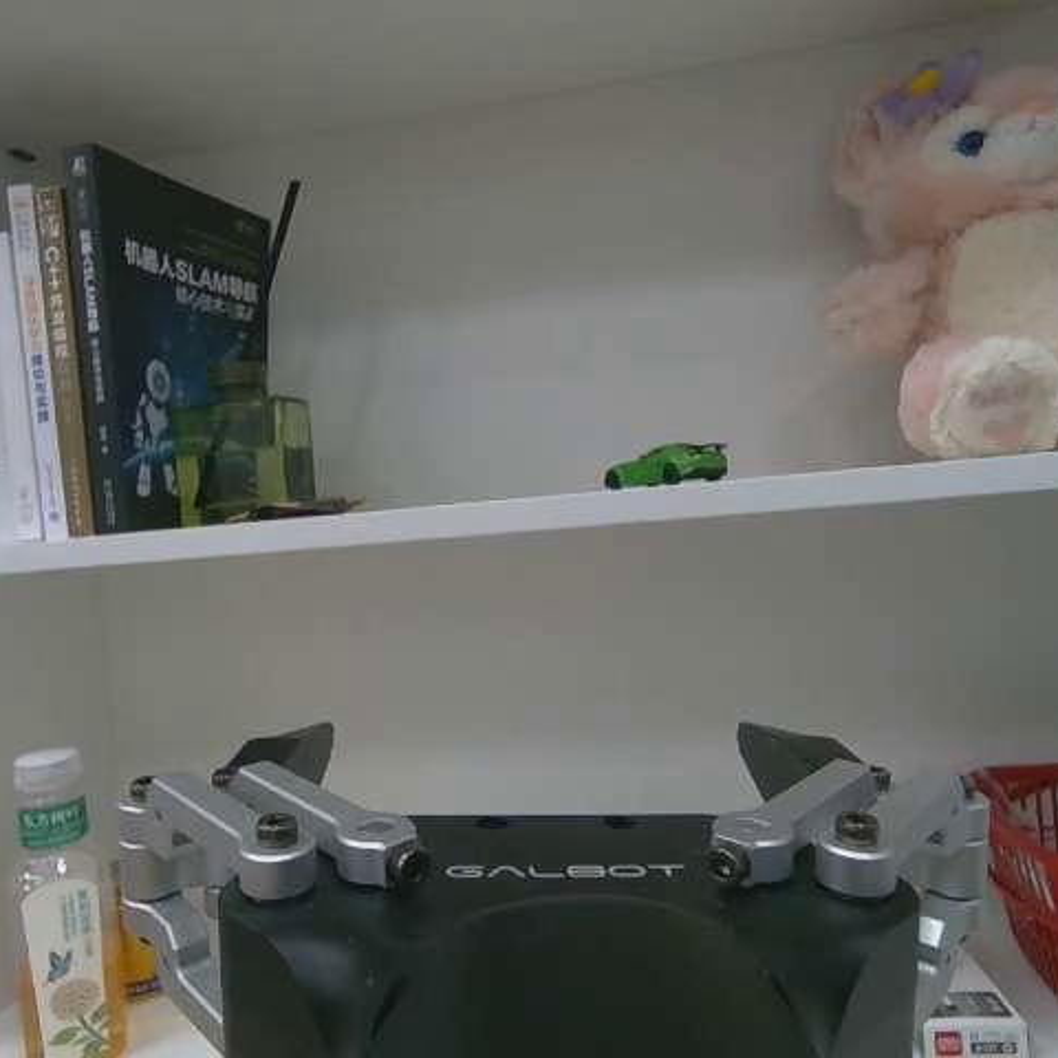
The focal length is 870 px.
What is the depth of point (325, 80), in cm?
64.0
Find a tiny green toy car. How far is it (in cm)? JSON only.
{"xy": [673, 463], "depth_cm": 49.9}
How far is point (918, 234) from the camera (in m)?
0.559
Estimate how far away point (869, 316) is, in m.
0.537
